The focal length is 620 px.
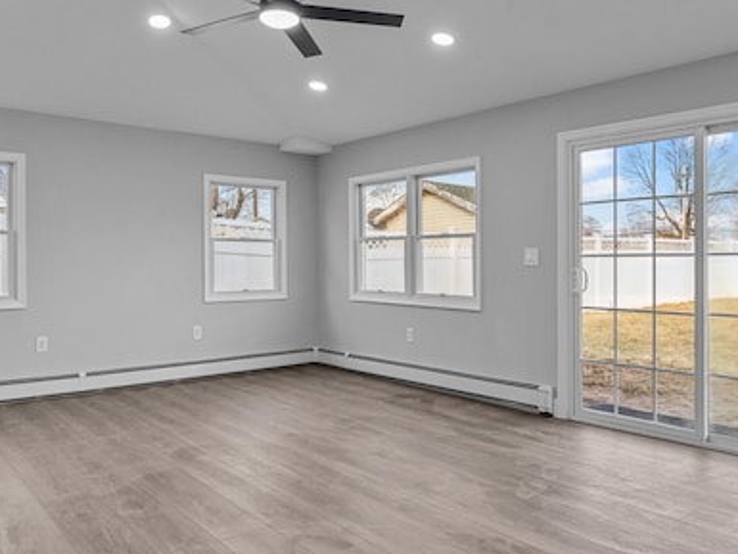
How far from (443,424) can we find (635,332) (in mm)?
1590

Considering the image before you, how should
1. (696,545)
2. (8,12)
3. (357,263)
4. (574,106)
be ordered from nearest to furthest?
(696,545) → (8,12) → (574,106) → (357,263)

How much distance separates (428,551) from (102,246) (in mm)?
4613

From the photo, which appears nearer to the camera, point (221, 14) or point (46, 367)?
point (221, 14)

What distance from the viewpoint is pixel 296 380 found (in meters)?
6.49

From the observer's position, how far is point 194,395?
19.0ft

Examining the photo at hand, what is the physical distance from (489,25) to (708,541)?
123 inches

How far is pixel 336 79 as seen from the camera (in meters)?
5.18

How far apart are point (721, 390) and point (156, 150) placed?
17.9 ft

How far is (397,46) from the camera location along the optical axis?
4.42 meters

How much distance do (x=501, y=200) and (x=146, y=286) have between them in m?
3.60

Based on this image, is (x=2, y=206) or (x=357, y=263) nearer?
(x=2, y=206)

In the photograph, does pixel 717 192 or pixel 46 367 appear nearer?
pixel 717 192

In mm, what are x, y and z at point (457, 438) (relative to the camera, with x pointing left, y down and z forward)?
(-625, 1134, 4411)

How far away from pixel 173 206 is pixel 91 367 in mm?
1777

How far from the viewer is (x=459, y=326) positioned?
585cm

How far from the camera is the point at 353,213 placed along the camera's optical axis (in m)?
7.03

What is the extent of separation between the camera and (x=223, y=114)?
595 centimetres

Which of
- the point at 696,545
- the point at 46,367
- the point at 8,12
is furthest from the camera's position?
the point at 46,367

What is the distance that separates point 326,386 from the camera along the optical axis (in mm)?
6187

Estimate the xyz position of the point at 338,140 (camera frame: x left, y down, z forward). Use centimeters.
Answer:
(35, -155, 699)

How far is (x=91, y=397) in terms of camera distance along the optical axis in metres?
5.72

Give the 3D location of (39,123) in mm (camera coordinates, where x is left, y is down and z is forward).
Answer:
(3013, -1408, 5644)
